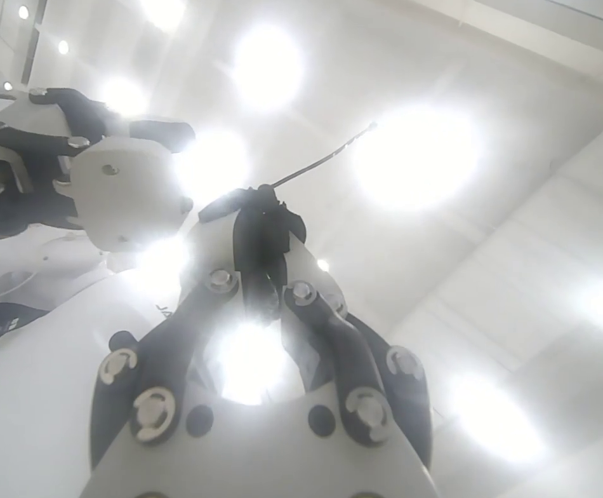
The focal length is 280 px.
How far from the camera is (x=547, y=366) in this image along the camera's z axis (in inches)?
201.46

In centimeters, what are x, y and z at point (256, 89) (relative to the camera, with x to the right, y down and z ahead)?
(-86.0, -296.7, 488.6)

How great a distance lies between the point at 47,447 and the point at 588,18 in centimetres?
536.3

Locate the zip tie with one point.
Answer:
[322, 161]

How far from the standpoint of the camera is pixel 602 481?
4.529 metres

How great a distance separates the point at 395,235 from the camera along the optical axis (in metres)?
5.476

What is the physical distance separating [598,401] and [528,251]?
2.118m

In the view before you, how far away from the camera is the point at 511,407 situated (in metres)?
5.309

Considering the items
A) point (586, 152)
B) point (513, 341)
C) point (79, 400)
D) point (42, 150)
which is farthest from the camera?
point (513, 341)

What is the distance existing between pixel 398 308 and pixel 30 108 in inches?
243.72

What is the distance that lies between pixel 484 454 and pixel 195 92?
26.532ft

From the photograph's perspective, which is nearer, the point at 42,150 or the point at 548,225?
the point at 42,150

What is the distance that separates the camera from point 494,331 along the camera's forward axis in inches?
212.05

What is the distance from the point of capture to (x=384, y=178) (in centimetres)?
517.9

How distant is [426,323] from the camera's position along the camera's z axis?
5872 mm

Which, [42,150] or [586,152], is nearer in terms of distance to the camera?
[42,150]

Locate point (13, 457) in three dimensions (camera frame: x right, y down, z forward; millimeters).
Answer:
(-227, 162, 214)

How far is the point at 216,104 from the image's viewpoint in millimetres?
5008
